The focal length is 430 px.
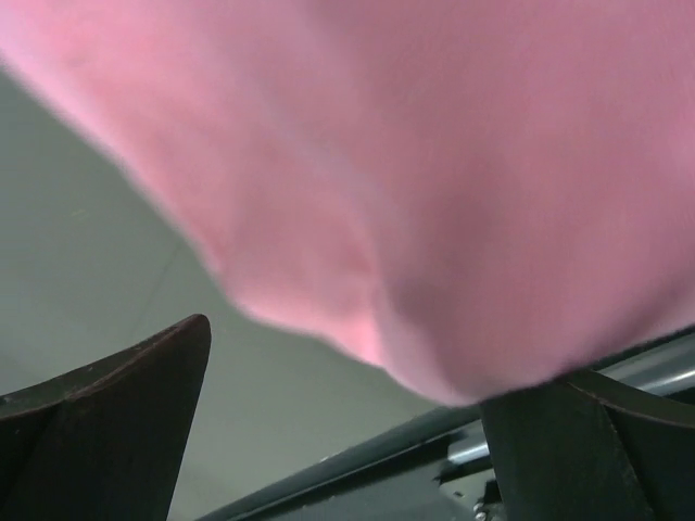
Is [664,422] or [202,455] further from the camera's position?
[202,455]

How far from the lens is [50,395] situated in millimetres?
77

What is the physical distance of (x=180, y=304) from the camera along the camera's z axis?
0.281 metres

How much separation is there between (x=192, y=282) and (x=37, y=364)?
0.274 meters

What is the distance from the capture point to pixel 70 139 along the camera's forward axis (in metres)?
0.222

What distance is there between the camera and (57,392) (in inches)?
3.13

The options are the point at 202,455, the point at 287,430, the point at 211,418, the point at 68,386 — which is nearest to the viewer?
the point at 68,386

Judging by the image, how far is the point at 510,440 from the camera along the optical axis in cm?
11.0

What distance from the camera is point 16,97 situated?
0.216 metres

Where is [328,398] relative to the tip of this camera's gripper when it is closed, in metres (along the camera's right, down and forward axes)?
(-0.009, 0.073, 0.146)

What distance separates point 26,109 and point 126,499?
21.9cm

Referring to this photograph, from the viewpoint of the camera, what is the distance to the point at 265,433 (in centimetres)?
35.5

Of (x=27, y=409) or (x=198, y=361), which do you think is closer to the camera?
(x=27, y=409)

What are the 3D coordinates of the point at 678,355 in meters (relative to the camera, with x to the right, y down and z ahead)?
(0.146, 0.040, 0.185)

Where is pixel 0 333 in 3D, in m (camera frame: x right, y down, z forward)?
(-0.329, 0.066, 0.399)

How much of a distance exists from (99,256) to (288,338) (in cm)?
13.6

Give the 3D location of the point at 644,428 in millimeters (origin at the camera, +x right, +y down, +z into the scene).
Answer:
(44, 24, 62)

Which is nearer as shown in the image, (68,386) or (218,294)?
(68,386)

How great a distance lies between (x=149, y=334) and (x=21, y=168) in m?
0.136

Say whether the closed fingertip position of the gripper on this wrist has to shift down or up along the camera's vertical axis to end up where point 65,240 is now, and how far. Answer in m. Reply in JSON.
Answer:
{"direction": "up", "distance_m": 0.036}

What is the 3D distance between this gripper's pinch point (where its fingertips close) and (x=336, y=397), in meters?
0.159

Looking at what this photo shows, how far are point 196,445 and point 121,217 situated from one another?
0.872 ft

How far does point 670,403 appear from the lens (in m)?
0.077

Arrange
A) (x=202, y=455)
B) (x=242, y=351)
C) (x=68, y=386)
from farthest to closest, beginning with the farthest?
(x=202, y=455), (x=242, y=351), (x=68, y=386)

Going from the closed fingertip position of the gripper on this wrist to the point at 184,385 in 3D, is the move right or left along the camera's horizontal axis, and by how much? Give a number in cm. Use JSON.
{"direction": "left", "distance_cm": 4.4}

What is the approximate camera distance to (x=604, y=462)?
2.80 inches
